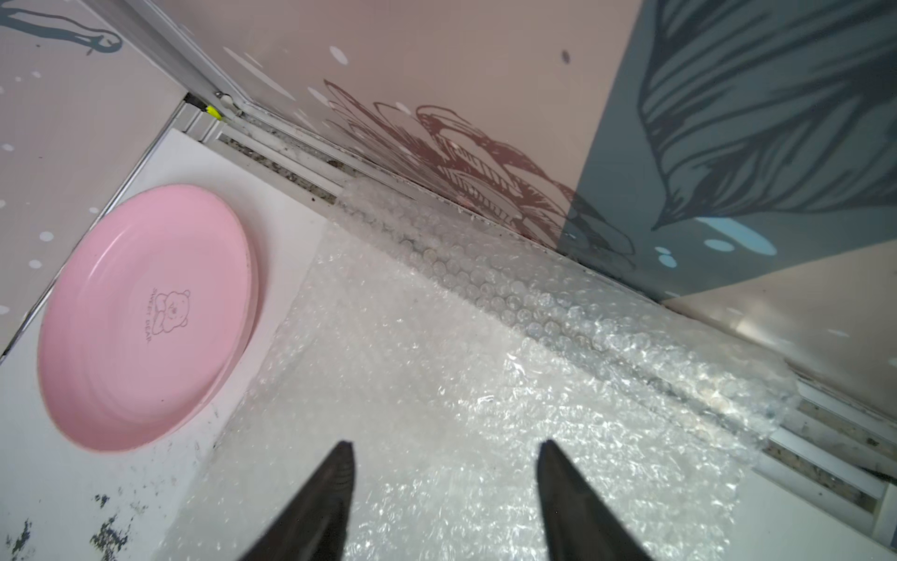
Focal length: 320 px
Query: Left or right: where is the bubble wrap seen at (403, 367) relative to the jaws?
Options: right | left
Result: left
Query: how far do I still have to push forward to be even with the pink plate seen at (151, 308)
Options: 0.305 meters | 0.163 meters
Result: 0.163 meters
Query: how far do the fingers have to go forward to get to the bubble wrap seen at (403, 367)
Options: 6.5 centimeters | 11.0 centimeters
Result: 11.0 centimeters
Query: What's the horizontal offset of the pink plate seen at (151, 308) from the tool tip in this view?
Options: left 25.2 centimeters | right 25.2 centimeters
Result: left 25.2 centimeters
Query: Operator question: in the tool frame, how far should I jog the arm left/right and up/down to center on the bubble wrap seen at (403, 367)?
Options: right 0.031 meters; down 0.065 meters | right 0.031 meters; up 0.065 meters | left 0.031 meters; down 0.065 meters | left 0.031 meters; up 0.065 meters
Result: left 0.031 meters; down 0.065 meters
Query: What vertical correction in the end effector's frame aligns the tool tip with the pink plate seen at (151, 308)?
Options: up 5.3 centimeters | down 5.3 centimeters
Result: down 5.3 centimeters
